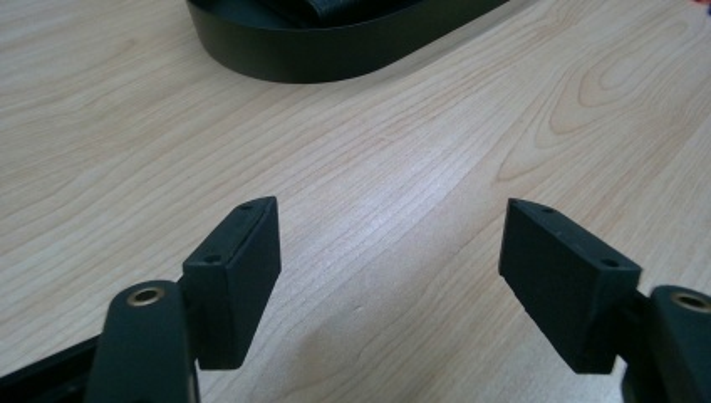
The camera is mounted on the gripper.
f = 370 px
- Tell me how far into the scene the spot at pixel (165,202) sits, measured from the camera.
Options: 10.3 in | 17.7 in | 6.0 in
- 6.0 in
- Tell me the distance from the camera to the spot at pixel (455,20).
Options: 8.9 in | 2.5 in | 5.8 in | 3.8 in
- 8.9 in
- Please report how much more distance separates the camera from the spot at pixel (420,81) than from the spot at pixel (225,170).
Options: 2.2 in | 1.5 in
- 1.5 in
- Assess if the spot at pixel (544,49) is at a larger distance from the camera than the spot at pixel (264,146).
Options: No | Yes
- Yes
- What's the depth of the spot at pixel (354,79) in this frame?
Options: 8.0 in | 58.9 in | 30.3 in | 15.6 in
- 8.0 in
